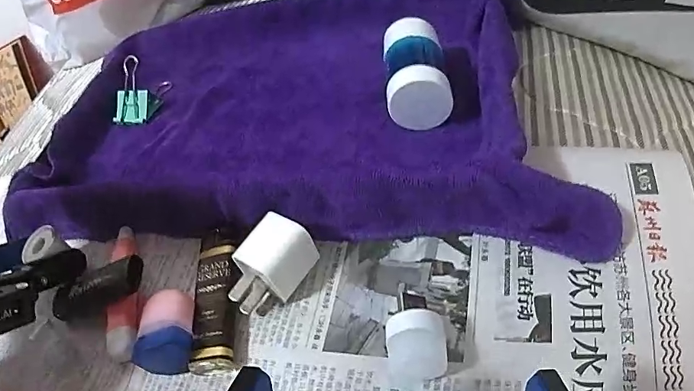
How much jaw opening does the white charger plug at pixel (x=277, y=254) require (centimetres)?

3.2

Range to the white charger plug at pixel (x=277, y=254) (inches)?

7.9

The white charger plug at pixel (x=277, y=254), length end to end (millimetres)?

45

